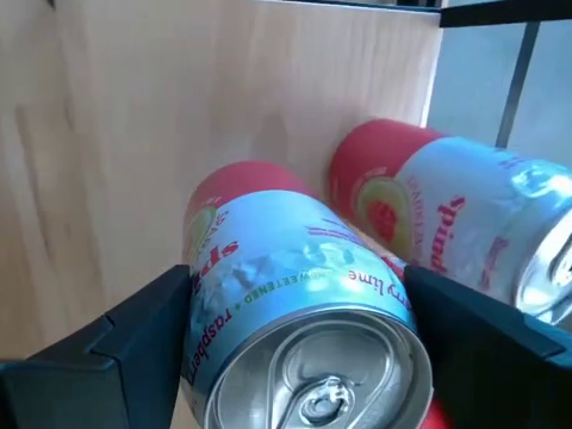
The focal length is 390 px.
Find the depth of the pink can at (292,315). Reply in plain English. Roughly 8 centimeters.
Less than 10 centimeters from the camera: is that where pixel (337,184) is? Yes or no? no
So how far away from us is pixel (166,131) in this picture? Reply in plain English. The depth is 19 centimeters.
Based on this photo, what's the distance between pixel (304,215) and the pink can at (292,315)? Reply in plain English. Best guess: 4 centimeters.
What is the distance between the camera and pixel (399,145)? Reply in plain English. Looks like 20 centimeters.
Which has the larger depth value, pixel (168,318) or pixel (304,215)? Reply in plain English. Farther: pixel (304,215)
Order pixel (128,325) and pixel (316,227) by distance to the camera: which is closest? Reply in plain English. Pixel (128,325) is nearer the lens.
